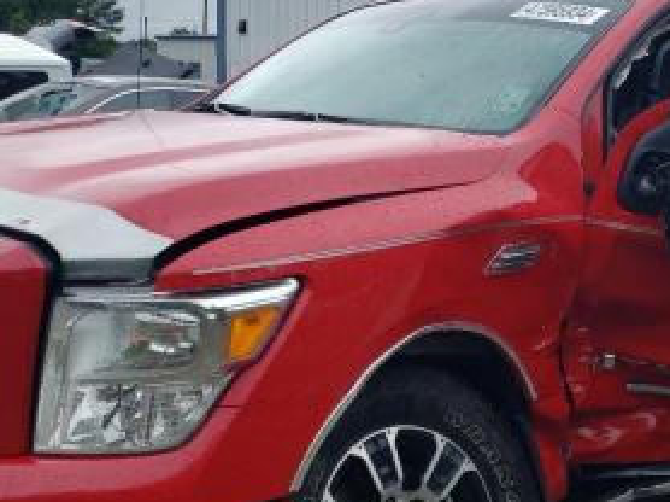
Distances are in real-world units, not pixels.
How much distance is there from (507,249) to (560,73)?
685 mm

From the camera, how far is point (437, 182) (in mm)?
3143

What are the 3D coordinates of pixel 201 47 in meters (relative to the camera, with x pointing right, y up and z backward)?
(-4.50, 6.95, -46.16)

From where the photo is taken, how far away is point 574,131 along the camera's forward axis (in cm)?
346

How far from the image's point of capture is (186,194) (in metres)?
2.81

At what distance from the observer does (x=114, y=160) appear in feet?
10.3

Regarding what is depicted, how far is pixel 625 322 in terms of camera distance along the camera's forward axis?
139 inches

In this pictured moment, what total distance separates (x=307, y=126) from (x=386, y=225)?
758 mm

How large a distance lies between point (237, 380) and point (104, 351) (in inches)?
10.6

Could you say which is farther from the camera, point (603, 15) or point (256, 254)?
point (603, 15)

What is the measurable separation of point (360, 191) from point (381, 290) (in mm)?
250

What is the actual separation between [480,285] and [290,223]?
54cm

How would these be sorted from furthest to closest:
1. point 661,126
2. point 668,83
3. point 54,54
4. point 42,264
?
point 54,54
point 668,83
point 661,126
point 42,264

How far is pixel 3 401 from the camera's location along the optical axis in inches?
108

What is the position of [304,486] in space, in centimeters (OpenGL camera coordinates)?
(-7, -51, -285)

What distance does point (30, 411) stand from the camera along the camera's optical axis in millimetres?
2746

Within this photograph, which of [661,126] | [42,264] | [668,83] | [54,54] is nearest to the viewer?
[42,264]

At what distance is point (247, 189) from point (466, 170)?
2.03 ft

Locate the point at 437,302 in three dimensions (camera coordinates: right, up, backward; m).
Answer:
(0.24, -0.12, -3.02)

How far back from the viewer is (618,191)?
340cm

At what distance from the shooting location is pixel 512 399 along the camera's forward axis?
3.33 m

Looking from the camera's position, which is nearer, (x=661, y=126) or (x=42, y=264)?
(x=42, y=264)

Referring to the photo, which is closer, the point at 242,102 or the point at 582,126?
the point at 582,126
